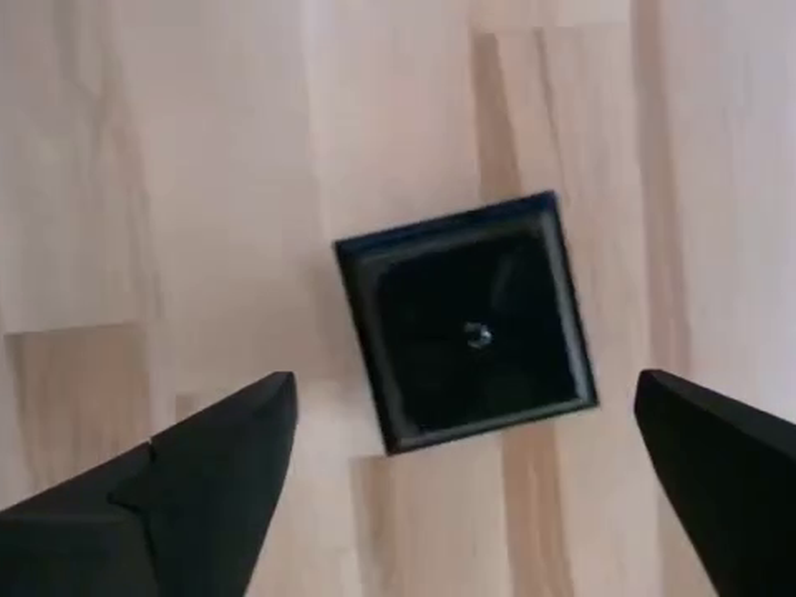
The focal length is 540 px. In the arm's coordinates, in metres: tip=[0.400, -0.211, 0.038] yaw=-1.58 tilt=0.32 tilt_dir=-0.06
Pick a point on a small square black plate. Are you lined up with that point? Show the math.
Small square black plate: at (468, 320)
Going straight down, the gripper lands at: (461, 364)
Error right in the picture: about 0.002 m
Error up in the picture: about 0.012 m
Picture right, in the arm's axes = (cos(yaw), sin(yaw)) = (cos(-1.58), sin(-1.58)) = (-0.009, -1.000)
Picture up, in the arm's axes = (-sin(yaw), cos(yaw)) = (1.000, -0.009)
Move = error right * picture right + error up * picture up = 0.002 * (-0.009, -1.000) + 0.012 * (1.000, -0.009) = (0.012, -0.002) m
Goal = tip + move = (0.400, -0.211) + (0.012, -0.002) = (0.412, -0.213) m
Distance to move = sqrt(0.012^2 + (-0.002)^2) = 0.012 m
Lined up (within 0.02 m)? 0.012 < 0.02, so yes
